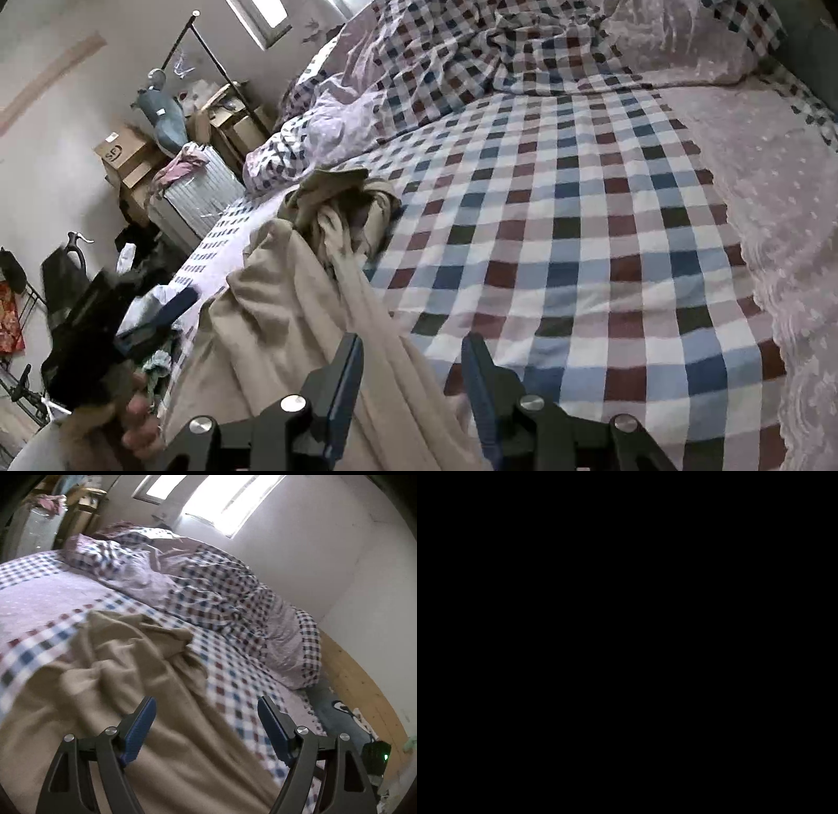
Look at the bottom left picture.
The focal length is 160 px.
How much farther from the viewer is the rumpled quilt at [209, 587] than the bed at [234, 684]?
10.0 inches
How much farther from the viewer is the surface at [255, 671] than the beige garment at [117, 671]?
16.6 inches
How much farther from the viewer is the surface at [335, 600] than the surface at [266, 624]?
11.7 inches
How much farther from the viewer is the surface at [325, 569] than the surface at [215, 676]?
23.8 inches
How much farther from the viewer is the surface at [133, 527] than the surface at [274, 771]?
16.5 inches
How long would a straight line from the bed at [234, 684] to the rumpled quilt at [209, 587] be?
18.4 inches
